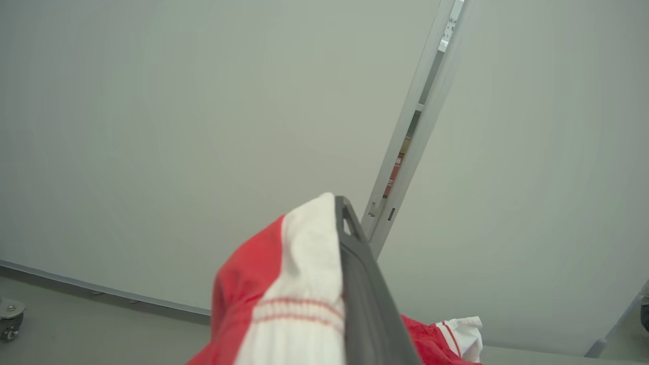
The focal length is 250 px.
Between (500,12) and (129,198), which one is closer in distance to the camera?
(500,12)

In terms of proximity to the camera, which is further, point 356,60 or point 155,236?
point 155,236

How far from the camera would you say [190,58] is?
0.504 meters

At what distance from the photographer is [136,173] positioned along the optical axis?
0.576 metres

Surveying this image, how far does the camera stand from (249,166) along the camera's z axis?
589mm

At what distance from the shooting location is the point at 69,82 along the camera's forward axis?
50.4 centimetres

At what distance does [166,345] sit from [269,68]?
761 millimetres

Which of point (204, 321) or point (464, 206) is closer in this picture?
point (464, 206)

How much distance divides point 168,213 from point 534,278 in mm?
1071

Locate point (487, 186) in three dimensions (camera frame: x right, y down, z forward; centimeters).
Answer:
(42.4, -3.9, 63.6)

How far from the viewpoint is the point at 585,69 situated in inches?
21.91

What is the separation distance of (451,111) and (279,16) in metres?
0.426

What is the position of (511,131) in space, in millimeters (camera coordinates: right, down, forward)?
(460, -172, 594)

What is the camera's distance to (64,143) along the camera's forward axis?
1.785 feet

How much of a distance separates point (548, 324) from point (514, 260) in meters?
0.341

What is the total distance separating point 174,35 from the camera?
19.13 inches

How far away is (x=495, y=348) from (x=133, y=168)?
0.885 meters

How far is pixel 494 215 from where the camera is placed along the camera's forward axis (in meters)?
0.664

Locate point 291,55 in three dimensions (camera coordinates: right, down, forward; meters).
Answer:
(-0.070, -0.307, 0.515)

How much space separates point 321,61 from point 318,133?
0.491ft

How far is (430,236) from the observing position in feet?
2.218
